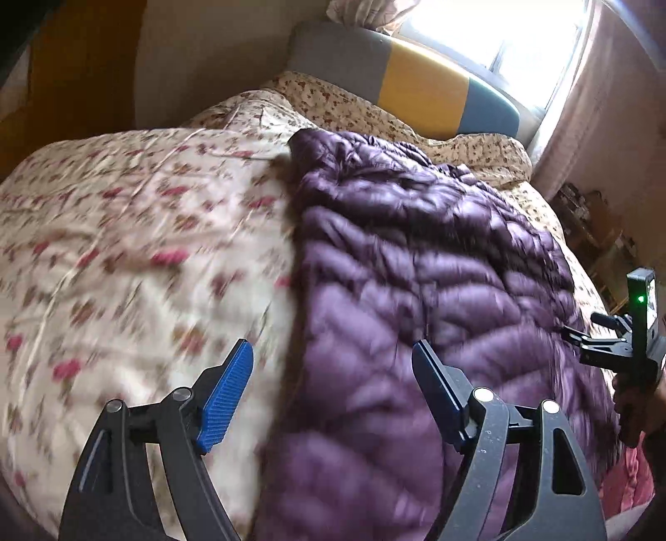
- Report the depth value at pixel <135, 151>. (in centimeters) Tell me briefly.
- Estimated at 26.6cm.
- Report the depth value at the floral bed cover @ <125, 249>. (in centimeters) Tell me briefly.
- Estimated at 16.4cm.
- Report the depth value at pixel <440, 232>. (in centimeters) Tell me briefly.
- Estimated at 24.1cm.
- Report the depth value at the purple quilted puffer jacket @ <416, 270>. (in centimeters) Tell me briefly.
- Estimated at 20.5cm.
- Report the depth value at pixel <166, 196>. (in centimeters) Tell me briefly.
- Estimated at 21.6cm.
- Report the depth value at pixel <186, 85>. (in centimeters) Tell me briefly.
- Estimated at 89.2cm.
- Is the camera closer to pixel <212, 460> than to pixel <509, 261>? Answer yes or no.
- yes
